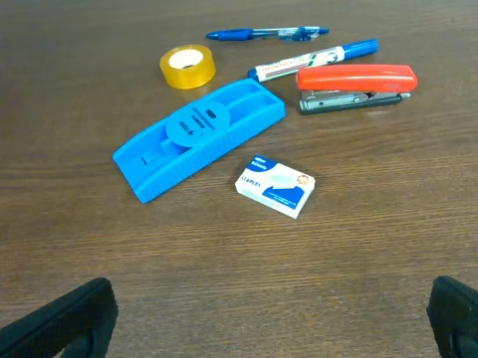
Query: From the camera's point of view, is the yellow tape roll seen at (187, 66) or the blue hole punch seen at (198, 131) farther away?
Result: The yellow tape roll
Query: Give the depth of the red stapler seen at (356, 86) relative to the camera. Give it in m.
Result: 0.273 m
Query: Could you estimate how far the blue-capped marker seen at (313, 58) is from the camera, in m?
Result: 0.325 m
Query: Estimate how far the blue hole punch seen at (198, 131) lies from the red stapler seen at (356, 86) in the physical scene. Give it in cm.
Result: 13.7 cm
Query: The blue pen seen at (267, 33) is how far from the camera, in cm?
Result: 37.4 cm
